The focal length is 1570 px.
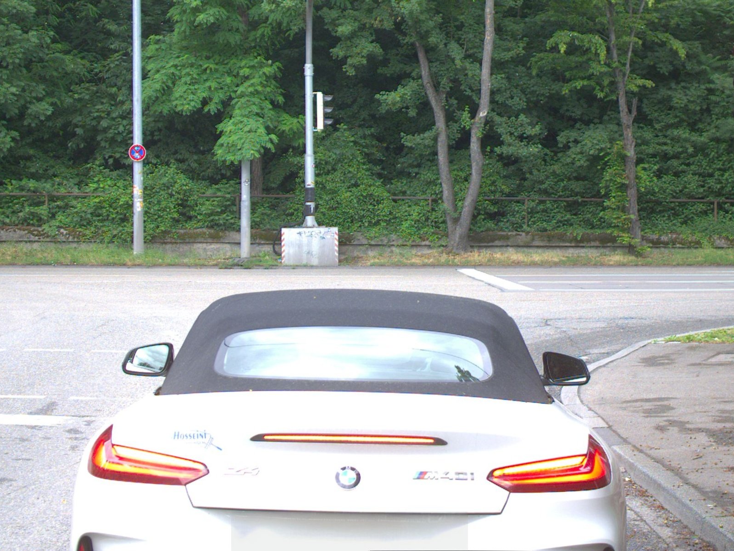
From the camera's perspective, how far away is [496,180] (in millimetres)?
41128

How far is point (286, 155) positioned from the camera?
1726 inches

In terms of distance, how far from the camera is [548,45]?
142 ft

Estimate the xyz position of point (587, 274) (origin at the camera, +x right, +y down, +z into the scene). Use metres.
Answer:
(5.03, -0.03, 35.75)

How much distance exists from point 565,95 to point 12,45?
1438 centimetres

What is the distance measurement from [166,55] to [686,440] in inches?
1294

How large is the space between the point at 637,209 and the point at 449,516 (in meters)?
37.1

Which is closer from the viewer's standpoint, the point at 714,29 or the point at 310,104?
the point at 310,104

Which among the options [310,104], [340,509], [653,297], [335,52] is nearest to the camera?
[340,509]

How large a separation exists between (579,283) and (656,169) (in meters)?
8.98

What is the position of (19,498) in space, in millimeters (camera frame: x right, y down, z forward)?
(-1979, 1259, 8965)

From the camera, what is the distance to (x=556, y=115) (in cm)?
4210

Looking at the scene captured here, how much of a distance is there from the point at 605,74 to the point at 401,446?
36.2 meters

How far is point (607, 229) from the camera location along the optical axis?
41290 millimetres

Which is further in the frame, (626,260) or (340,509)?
(626,260)

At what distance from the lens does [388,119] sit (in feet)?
145

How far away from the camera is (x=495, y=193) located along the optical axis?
41.2m

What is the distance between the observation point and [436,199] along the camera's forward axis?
41.3 m

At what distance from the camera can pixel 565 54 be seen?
4052cm

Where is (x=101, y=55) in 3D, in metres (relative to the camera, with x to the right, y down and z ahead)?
(-7.58, -6.22, 44.85)

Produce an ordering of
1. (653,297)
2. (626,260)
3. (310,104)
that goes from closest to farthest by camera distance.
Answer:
1. (653,297)
2. (626,260)
3. (310,104)

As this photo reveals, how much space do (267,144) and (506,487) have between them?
3466 centimetres

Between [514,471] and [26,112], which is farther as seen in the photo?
[26,112]
